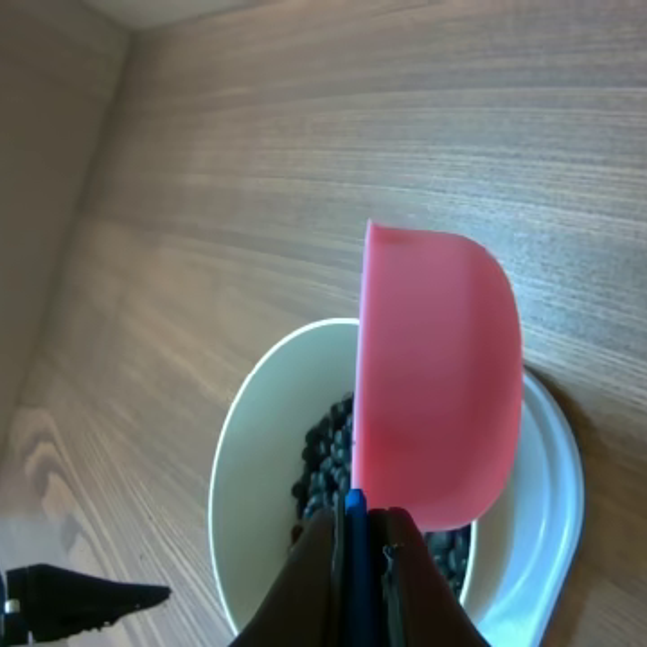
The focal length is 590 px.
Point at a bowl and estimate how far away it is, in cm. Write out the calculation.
Location: (301, 380)
Edge pixels: (216, 585), (322, 321)
Size in the image = sqrt((322 - 216)^2 + (585 - 321)^2) = 284 px
Physical size: about 14.5 cm
Distance from the camera = focal length * physical size / size in the image = 590 * 14.5 / 284 = 30.1 cm
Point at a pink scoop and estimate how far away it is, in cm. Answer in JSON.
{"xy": [439, 335], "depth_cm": 12.1}
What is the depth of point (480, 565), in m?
0.219
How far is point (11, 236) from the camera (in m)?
0.821
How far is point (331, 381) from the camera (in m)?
0.319
